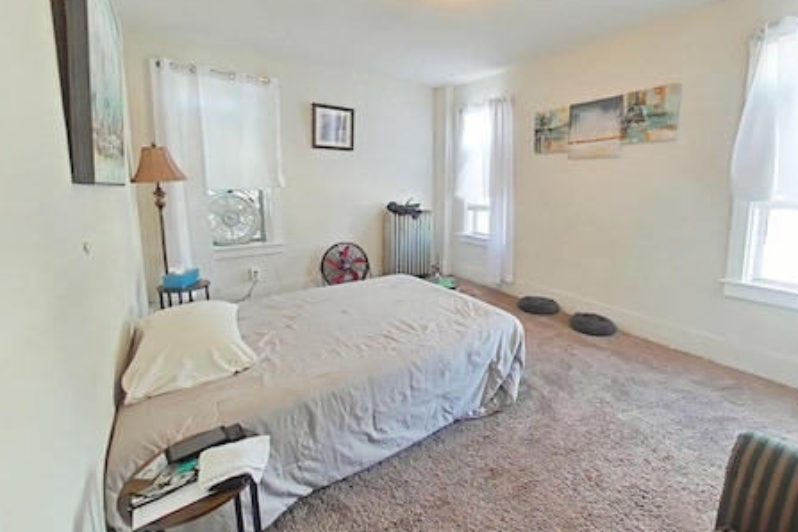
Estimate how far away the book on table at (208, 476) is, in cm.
99.5
